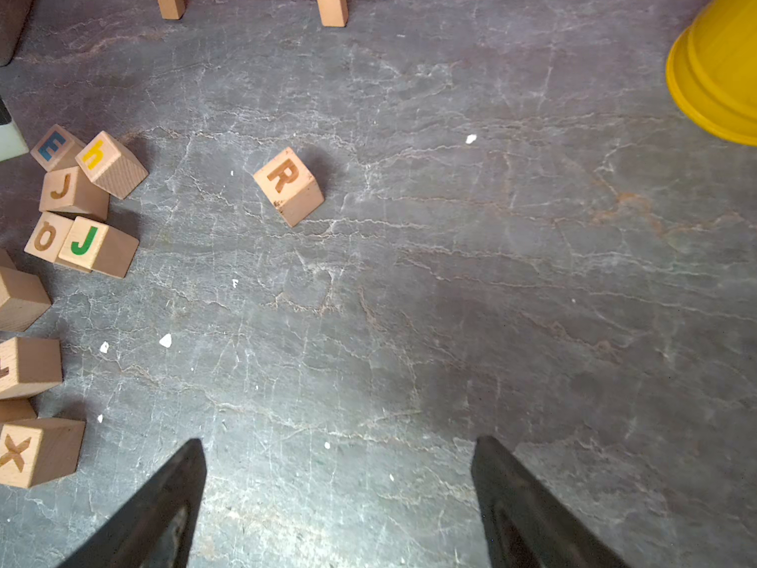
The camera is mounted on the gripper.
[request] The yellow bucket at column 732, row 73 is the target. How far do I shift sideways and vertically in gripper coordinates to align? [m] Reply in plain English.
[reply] In the tool frame, pointing the fingers straight at the yellow bucket at column 732, row 73 calls for a shift of 0.203 m right and 0.095 m up.
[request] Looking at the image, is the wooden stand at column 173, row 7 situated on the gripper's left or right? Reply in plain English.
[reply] With respect to the fingers, the wooden stand at column 173, row 7 is located on the left.
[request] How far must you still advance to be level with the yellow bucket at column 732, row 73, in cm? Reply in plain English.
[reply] The gripper's remaining advance to be level with the yellow bucket at column 732, row 73 is 13.6 cm.
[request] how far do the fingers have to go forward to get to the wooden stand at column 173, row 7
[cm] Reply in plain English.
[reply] The approach depth from the fingertips to the wooden stand at column 173, row 7 is about 29.8 cm.
